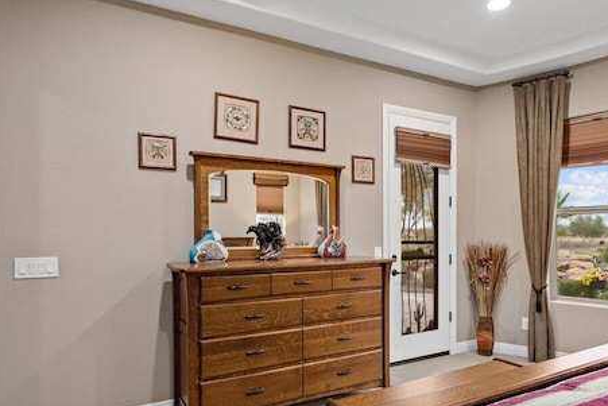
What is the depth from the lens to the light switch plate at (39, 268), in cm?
264.3
